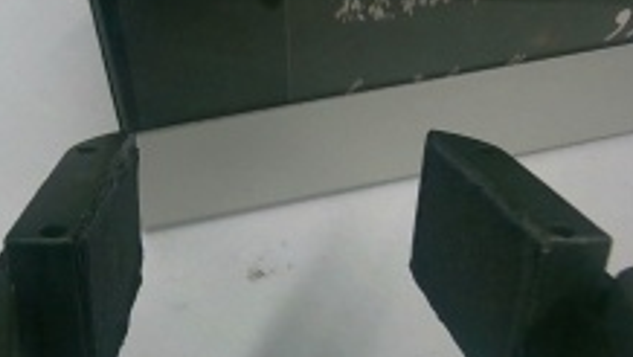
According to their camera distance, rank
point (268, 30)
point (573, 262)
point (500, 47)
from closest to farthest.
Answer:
point (573, 262) → point (268, 30) → point (500, 47)

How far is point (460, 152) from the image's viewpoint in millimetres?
99

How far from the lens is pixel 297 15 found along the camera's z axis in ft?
0.432

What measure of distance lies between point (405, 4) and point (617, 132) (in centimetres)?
8.3

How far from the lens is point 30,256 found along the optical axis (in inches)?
2.79

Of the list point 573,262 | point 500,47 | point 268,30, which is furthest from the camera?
point 500,47

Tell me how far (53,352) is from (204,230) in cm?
8.4

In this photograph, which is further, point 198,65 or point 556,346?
point 198,65

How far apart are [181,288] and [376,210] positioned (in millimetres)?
54

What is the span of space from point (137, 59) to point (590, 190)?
0.120 meters

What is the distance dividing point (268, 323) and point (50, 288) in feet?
0.254

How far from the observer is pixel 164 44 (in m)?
0.126

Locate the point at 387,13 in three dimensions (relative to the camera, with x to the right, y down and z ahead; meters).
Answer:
(0.014, -0.035, 0.138)

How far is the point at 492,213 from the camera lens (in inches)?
3.41

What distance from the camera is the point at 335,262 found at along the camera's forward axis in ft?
0.508

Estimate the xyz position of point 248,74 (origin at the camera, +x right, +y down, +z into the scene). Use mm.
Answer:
(-15, -22, 137)

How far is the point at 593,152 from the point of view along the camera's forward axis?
0.597ft

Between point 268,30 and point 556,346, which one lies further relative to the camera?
point 268,30

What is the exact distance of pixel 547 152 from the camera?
0.181 metres

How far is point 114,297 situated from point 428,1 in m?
0.092

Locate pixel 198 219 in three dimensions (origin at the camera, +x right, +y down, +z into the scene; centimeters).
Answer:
(-3.0, 1.0, 15.9)

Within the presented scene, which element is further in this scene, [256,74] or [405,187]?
[405,187]

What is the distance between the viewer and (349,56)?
0.142 metres
